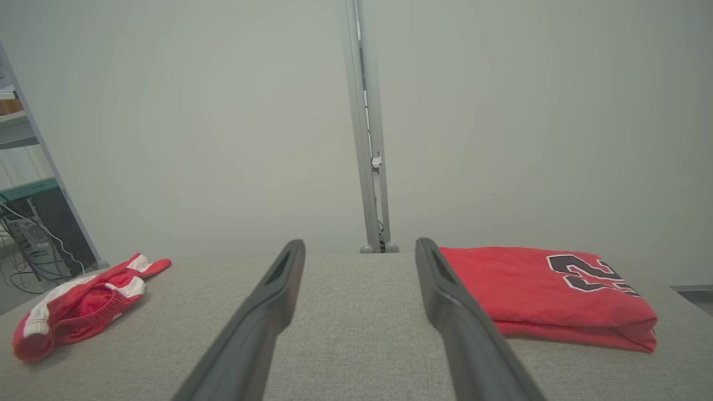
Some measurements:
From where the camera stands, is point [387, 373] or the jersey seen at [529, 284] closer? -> point [387, 373]
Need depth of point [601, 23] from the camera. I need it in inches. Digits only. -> 21.8
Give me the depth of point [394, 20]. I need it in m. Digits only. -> 0.615
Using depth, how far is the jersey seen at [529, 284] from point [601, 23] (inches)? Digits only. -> 24.5
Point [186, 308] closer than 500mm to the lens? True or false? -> true
